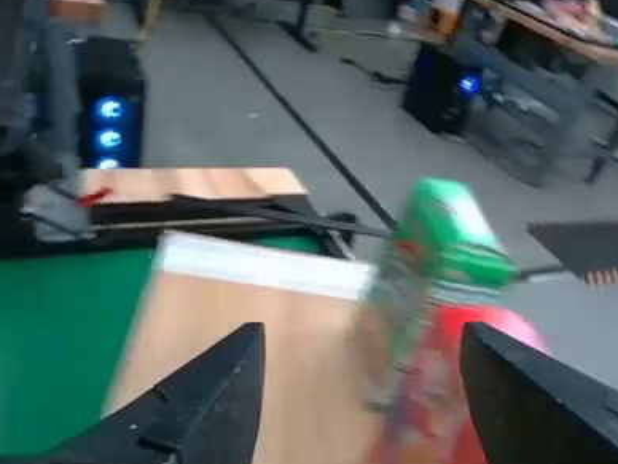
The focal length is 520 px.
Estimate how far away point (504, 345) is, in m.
0.092
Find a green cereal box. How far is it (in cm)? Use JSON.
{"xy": [445, 262], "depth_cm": 24.8}
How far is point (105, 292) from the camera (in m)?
0.541
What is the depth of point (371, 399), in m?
0.308
